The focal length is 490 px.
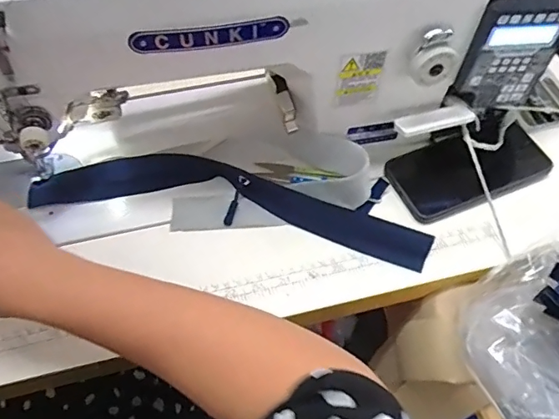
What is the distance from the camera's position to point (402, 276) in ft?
1.483

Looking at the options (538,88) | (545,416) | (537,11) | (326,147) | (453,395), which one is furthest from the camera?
(538,88)

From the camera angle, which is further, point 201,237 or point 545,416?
point 201,237

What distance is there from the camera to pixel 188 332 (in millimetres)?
332

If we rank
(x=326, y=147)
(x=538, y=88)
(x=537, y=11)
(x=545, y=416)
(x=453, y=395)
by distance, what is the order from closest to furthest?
1. (x=545, y=416)
2. (x=537, y=11)
3. (x=453, y=395)
4. (x=326, y=147)
5. (x=538, y=88)

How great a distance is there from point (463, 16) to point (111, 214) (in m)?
0.367

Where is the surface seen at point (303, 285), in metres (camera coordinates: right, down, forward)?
(0.022, 0.070, 0.446)

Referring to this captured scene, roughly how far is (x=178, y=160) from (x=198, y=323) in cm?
20.8

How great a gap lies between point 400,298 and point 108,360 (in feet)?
0.878

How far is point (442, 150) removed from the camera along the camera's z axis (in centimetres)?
58.6

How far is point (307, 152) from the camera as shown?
1.684 ft

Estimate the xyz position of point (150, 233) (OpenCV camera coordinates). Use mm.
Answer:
(-125, 23, 472)

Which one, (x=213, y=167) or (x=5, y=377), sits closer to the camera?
(x=5, y=377)

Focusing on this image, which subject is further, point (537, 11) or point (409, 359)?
point (409, 359)

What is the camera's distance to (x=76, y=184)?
19.43 inches

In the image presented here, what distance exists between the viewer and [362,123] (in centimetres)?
48.8

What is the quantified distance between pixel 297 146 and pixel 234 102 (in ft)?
0.339

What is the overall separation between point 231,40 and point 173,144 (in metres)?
0.189

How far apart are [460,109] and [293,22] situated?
20.0cm

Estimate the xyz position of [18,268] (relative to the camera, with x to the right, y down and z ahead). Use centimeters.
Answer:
(-18.0, 4.1, 33.6)

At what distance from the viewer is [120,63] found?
367mm

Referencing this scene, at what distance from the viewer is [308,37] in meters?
0.386

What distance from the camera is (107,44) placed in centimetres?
34.8
